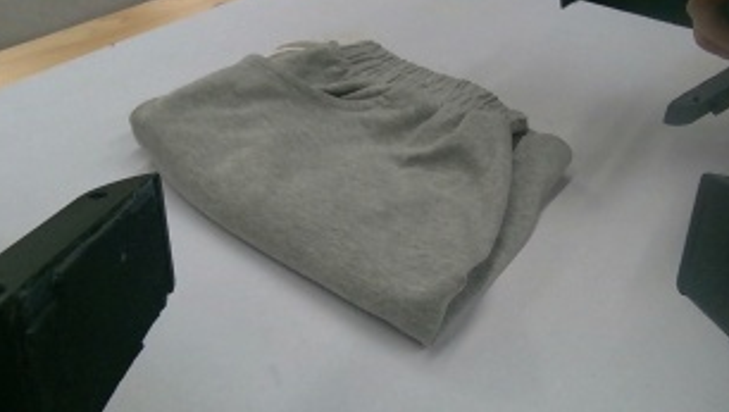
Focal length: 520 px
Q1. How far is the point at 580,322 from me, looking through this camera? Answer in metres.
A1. approximately 0.254 m

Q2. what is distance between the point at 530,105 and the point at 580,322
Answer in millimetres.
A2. approximately 196 mm

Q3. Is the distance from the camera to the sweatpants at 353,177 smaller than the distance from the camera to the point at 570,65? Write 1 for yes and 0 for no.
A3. 1

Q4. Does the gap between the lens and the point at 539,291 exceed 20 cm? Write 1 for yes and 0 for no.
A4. 1

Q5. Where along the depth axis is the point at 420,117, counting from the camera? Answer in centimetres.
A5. approximately 32.1 cm

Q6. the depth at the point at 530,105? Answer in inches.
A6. approximately 15.6 in

